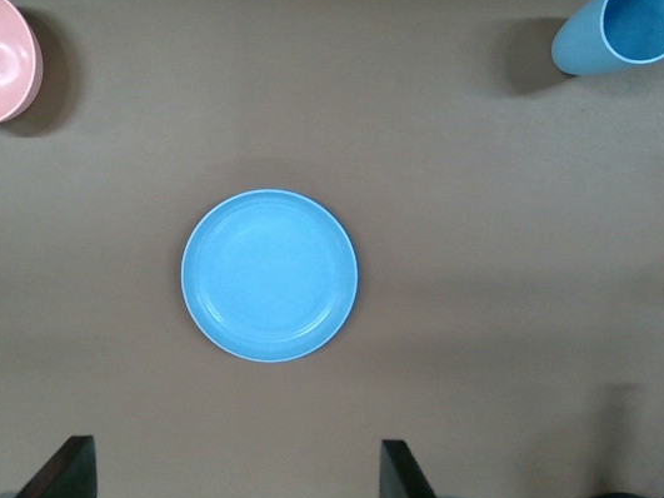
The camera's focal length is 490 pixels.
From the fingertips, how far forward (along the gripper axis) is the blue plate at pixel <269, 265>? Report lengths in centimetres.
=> The blue plate at pixel <269, 265> is 40.3 centimetres ahead.
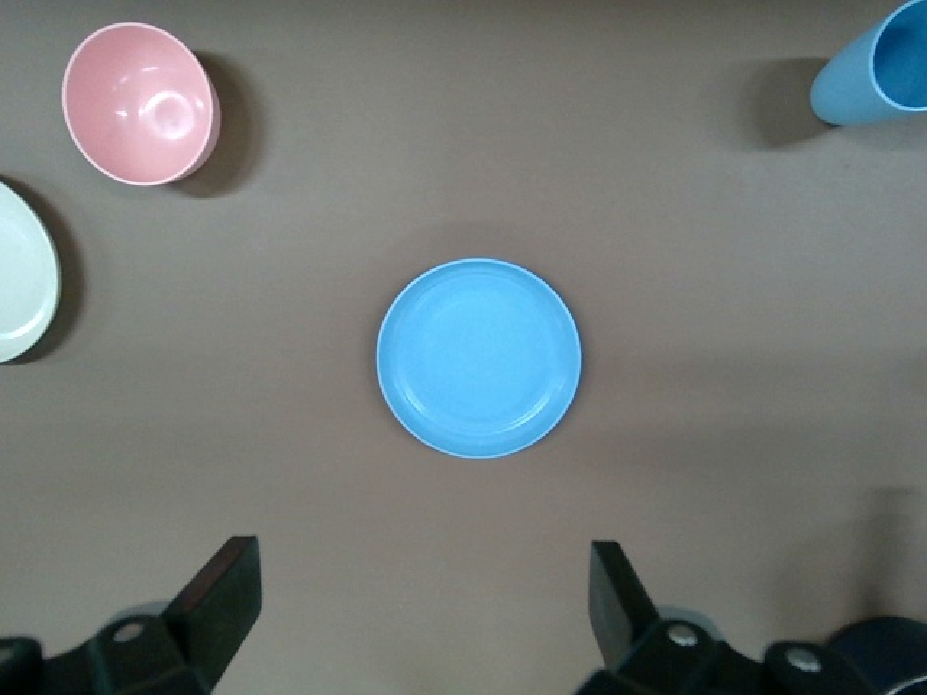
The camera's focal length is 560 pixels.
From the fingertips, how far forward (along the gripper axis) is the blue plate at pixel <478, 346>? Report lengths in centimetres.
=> The blue plate at pixel <478, 346> is 40.2 centimetres ahead.
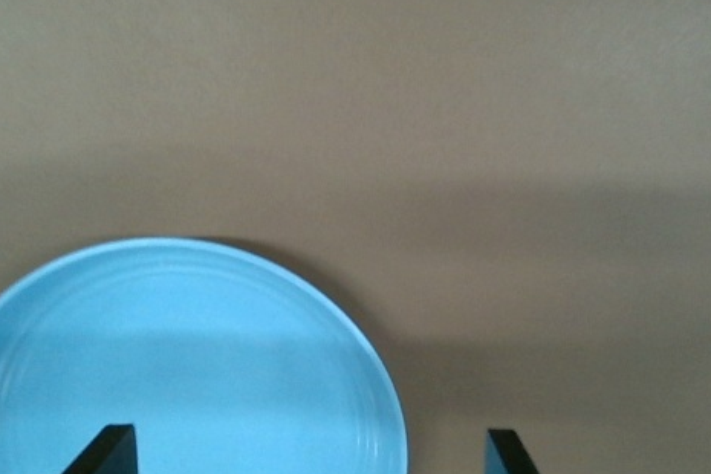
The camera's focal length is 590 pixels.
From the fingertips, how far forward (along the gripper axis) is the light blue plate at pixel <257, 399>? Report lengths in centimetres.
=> The light blue plate at pixel <257, 399> is 10.1 centimetres ahead.
